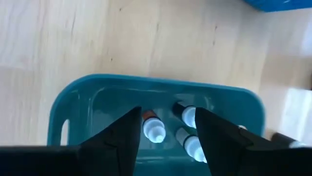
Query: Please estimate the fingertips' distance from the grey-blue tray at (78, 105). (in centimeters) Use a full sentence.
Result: The straight-line distance between the gripper tips and the grey-blue tray at (78, 105) is 7.8 cm.
